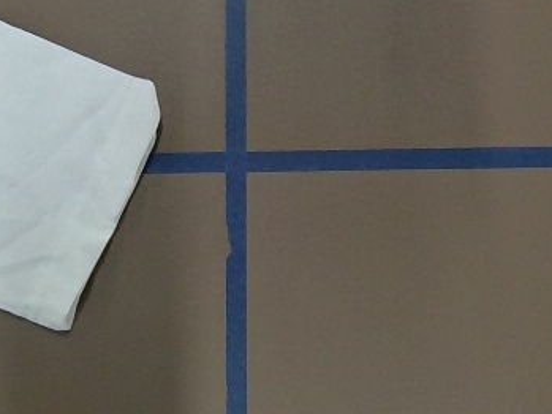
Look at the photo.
Give me the direct distance from the spot @ column 103, row 203 to point column 362, row 22.
15 cm
Based on this photo, what's the distance between point column 340, row 313 and point column 494, row 100?
12 cm
Could you estimate how far point column 456, row 381 is from the camera?
35 cm
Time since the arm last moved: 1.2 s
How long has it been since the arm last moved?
1.2 seconds
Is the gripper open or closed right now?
Can't tell, it's out of view
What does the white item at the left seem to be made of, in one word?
Fabric
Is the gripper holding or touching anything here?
No gripper can be seen in the photo, so I can't tell whether it is holding anything.
What's the z-distance of the spot @ column 103, row 203 from the camera?
35 cm
